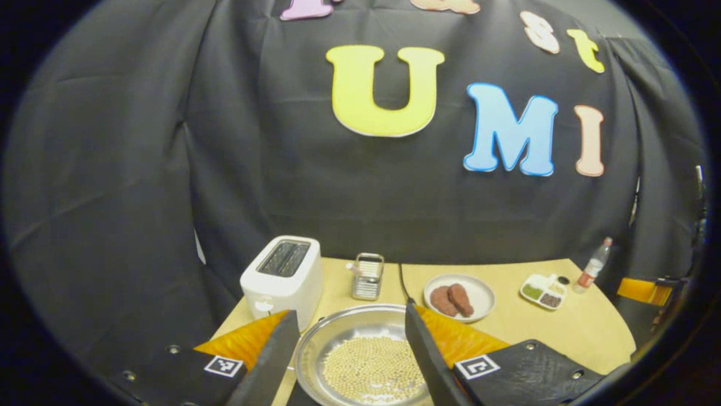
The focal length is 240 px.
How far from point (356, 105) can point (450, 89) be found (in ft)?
0.945

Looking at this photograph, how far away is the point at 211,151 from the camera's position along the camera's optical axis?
0.687 m

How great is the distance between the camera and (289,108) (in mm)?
635

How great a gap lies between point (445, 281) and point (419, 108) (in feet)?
1.965

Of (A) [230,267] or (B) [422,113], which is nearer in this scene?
(B) [422,113]

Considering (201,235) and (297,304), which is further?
(201,235)

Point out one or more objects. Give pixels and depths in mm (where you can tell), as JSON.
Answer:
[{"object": "wire basket", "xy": [367, 276]}, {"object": "white toaster", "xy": [280, 278], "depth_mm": 463}, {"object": "steel pot", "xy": [362, 363], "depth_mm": 369}]

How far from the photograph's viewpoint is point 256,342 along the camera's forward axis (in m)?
0.093

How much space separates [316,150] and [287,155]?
94 mm

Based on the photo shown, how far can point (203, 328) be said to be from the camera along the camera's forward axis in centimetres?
68.9

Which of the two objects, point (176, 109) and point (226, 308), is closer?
point (176, 109)

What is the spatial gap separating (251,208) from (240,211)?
0.050 metres

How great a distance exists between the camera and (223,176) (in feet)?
2.359

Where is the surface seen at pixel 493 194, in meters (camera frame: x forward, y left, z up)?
(0.709, -0.447, 0.028)

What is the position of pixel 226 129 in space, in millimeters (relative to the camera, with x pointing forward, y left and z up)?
(660, 440, 271)

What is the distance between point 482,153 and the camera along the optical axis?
0.659 meters

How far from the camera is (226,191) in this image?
0.738m

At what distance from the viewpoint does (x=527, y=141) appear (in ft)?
2.074
